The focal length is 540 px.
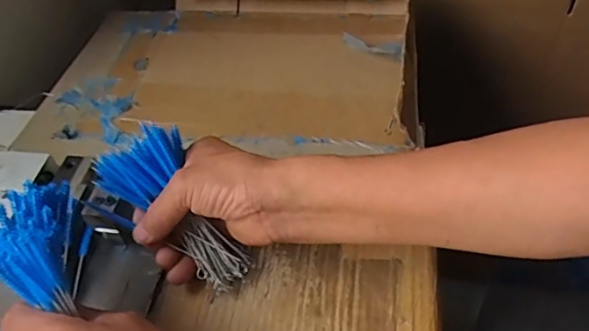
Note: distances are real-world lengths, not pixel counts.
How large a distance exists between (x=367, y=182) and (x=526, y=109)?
67.9 cm

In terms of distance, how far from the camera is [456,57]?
34.02 inches

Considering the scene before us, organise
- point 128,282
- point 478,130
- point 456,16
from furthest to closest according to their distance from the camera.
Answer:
point 478,130, point 456,16, point 128,282

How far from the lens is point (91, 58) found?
67.3 cm

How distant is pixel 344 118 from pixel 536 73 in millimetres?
471

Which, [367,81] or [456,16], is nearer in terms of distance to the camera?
[367,81]

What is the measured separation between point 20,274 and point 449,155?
0.904ft

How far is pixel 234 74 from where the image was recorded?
1.985ft

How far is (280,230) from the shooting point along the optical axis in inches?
14.82

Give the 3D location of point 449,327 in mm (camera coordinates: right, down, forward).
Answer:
(131, 137, 454)

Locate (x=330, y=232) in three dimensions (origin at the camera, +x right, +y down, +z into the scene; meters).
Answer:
(0.025, 0.047, 0.373)

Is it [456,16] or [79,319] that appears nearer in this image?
[79,319]

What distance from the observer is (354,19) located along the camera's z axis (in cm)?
68.5

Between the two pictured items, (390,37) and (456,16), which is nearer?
(390,37)

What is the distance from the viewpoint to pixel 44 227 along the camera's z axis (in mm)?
347

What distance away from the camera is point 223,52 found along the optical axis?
63.7cm

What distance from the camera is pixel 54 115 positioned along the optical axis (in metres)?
0.581

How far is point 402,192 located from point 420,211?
0.017 metres

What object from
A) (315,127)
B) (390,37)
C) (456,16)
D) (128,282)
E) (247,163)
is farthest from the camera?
(456,16)

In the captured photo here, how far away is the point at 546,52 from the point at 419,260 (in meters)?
0.540

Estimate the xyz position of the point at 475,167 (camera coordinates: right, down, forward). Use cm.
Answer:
(11.1, 0.1, 33.0)

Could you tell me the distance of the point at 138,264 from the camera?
1.417 ft

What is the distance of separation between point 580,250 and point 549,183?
2.06 inches
